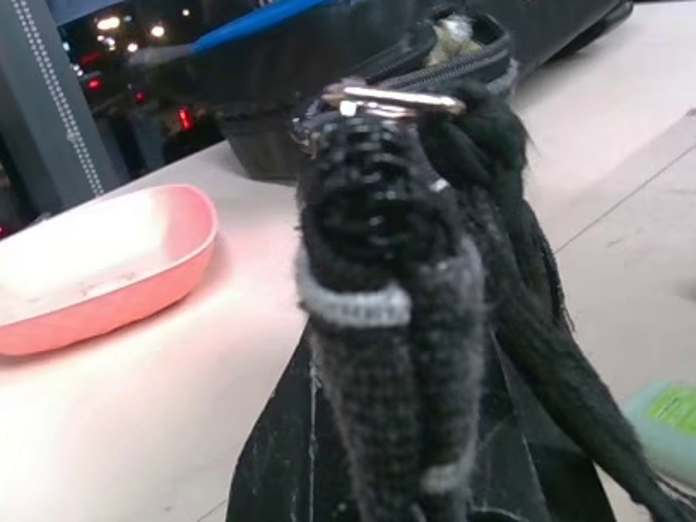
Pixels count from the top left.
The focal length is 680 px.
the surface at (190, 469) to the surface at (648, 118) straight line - 14 inches
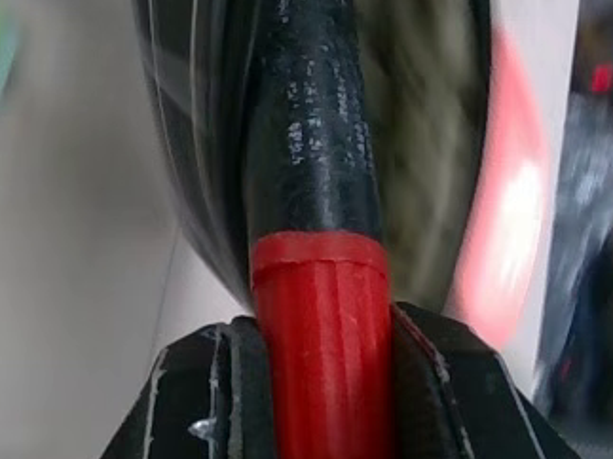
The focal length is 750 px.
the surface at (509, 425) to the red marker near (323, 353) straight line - 1 inch
